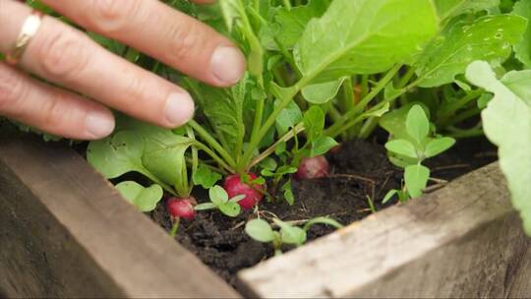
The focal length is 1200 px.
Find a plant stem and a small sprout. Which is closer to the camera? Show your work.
Plant stem: at (378, 106), depth ≈ 60.6 cm
Small sprout: at (283, 232), depth ≈ 53.9 cm
Compare the depths: 53.9 < 60.6
Closer to the camera: small sprout
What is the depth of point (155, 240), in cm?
51.7
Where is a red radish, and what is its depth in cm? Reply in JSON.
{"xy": [245, 190], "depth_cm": 59.7}
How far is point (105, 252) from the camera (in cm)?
51.1
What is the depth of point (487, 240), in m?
0.545
